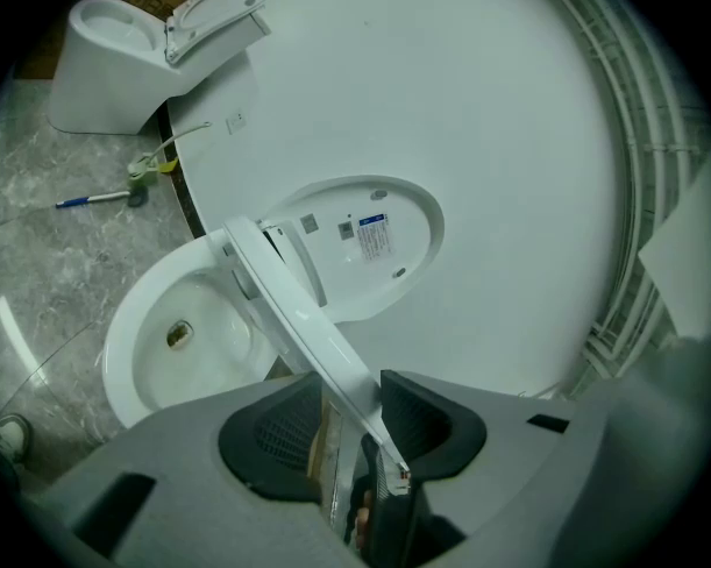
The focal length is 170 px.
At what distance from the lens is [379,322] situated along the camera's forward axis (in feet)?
2.479

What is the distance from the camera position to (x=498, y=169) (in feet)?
1.545

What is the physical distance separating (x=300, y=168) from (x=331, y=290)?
0.426m

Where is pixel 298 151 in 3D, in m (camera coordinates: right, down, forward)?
(-0.185, -0.436, 0.483)

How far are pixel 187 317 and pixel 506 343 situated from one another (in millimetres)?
1449

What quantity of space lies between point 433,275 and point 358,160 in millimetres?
485

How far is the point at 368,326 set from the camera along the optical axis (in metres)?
0.770

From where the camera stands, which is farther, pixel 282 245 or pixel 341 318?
pixel 341 318

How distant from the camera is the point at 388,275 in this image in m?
0.598

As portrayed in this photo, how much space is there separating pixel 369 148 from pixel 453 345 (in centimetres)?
91.6

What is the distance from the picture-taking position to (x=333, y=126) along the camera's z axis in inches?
17.39

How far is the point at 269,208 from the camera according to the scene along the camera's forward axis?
0.423 meters

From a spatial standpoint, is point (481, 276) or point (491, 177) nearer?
point (491, 177)

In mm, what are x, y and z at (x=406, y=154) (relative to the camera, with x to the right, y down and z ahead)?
(162, -408, 470)

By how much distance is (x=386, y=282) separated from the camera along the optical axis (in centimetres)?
60.6

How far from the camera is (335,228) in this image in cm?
50.6

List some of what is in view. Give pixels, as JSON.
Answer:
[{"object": "toilet seat", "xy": [294, 320]}, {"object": "bowl", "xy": [126, 361]}]

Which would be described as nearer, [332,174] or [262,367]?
[262,367]
